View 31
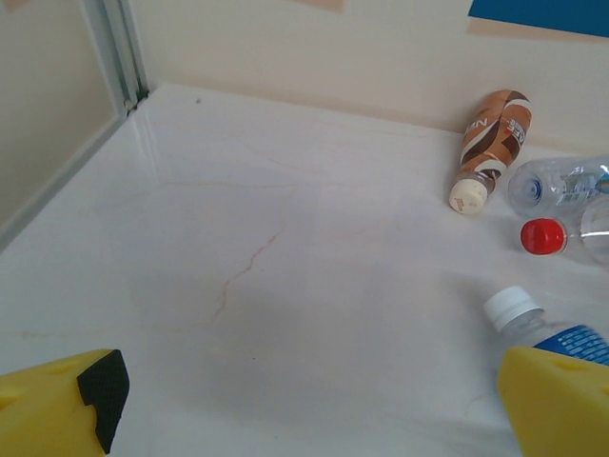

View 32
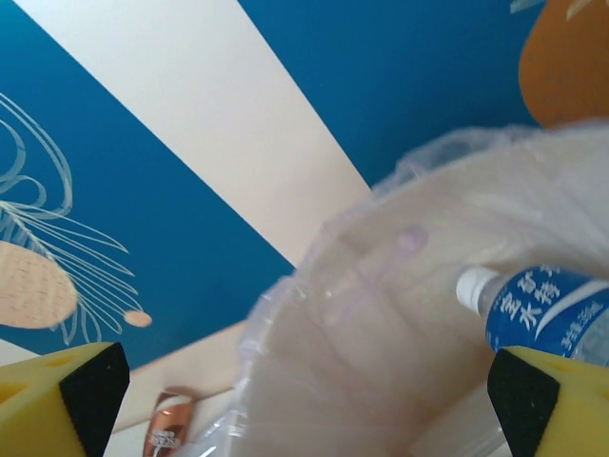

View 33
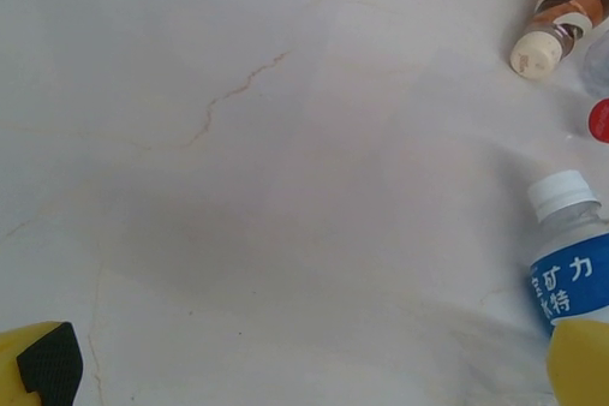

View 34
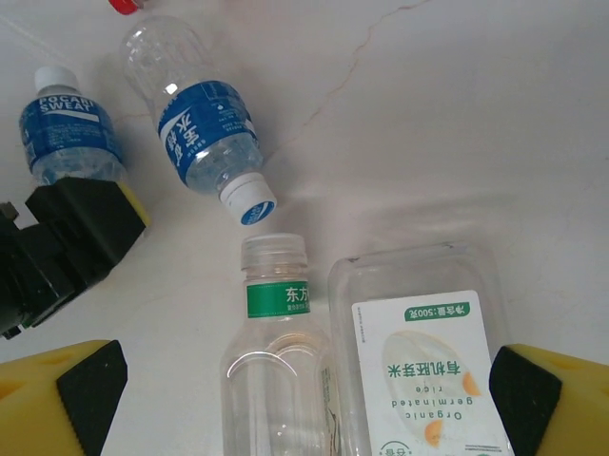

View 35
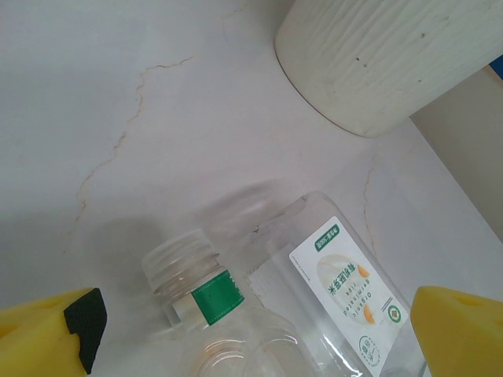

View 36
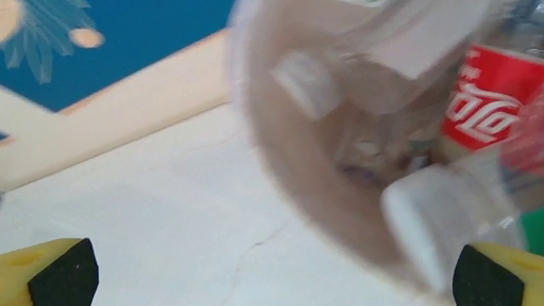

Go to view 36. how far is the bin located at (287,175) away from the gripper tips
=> I'd put it at 9.4 centimeters.
